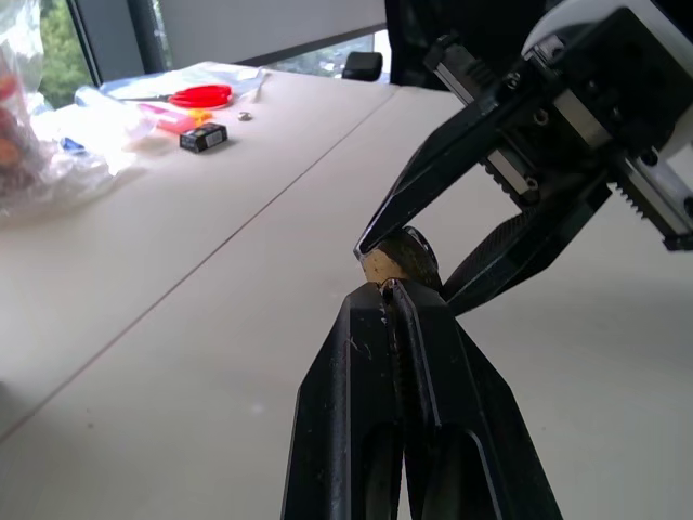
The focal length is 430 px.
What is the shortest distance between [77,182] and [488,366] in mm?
430

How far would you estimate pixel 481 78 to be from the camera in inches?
5.68

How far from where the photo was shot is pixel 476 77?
145 mm

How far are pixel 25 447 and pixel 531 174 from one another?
248 millimetres

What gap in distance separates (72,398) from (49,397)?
1.2 cm

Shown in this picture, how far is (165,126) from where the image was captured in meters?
0.507

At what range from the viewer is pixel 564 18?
12.9 centimetres

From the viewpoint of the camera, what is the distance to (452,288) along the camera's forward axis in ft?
0.383

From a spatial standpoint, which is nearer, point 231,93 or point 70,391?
point 70,391

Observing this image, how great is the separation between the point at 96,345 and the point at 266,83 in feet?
1.732

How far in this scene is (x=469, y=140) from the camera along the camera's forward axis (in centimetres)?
11.9

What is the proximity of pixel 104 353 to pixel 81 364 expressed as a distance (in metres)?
0.012

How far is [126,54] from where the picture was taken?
709mm

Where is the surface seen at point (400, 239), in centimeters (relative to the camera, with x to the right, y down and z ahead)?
(1.4, -0.6, 11.4)

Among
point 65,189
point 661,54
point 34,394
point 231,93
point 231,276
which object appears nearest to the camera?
point 661,54

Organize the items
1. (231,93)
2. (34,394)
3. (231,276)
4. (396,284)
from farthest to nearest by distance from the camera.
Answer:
(231,93) → (231,276) → (34,394) → (396,284)

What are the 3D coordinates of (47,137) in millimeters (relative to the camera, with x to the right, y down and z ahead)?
(-263, -110, 369)

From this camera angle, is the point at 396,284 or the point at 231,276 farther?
the point at 231,276

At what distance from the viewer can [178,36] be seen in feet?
2.835

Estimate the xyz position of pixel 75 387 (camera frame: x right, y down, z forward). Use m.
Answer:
(-0.145, 0.067, 0.225)

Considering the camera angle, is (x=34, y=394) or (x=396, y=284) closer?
(x=396, y=284)

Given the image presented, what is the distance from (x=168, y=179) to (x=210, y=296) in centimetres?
19.0

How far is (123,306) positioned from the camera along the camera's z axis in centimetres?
27.3
